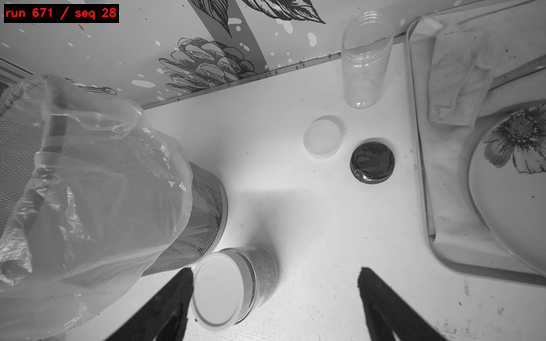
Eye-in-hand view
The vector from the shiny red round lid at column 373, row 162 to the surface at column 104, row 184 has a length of 33.5 centimetres.
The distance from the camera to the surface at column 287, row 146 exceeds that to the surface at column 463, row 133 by 11.1 centimetres.
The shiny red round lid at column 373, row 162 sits 30.2 centimetres from the camera.
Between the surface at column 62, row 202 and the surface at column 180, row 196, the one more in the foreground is the surface at column 62, row 202.
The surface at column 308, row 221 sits 32.6 centimetres from the camera.
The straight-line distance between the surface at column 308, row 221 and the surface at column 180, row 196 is 20.2 centimetres.
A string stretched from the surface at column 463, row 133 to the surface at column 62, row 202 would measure 44.8 centimetres.
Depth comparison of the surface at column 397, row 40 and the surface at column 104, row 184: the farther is the surface at column 397, row 40.
